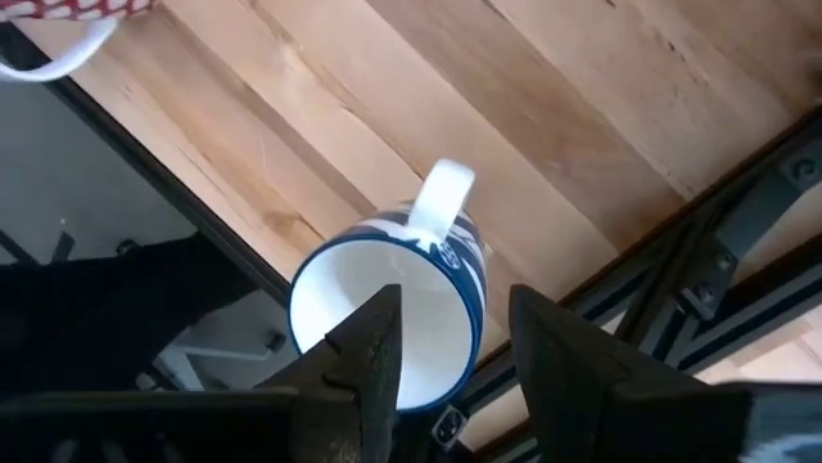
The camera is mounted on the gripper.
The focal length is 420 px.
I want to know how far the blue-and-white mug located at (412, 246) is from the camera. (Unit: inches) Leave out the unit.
6.3
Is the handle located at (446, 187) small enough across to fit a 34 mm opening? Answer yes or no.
yes
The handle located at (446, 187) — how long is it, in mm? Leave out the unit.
31
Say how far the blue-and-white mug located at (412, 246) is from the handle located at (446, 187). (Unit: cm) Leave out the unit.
2.7
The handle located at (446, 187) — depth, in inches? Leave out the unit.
6.4
